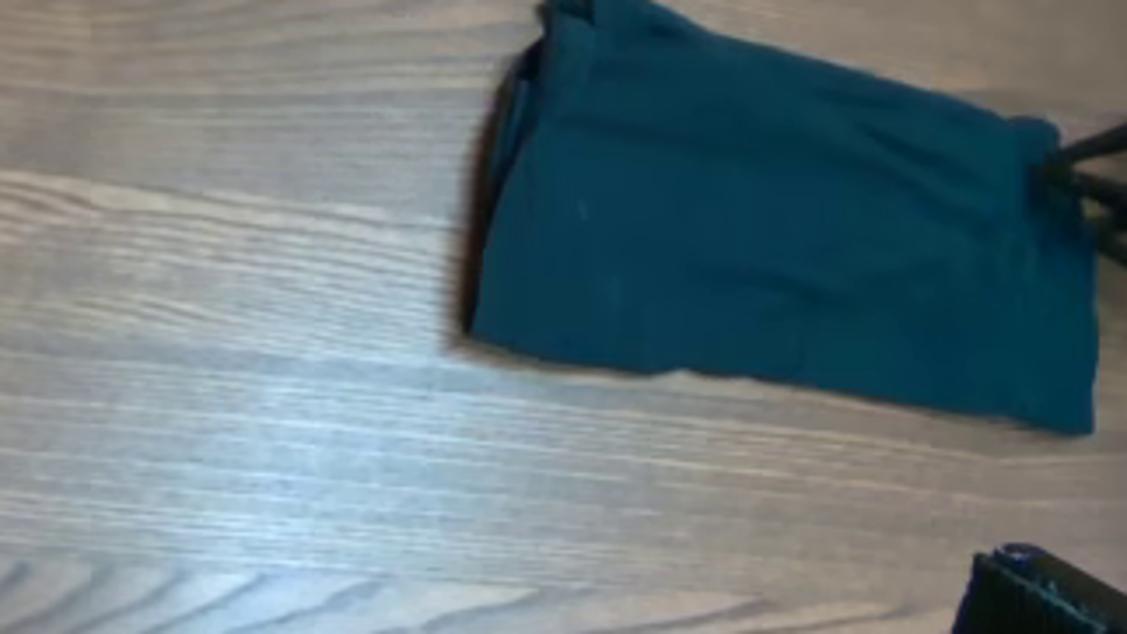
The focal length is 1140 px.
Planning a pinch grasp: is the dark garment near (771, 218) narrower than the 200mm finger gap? Yes.
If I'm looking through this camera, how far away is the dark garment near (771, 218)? I'd say 567mm.
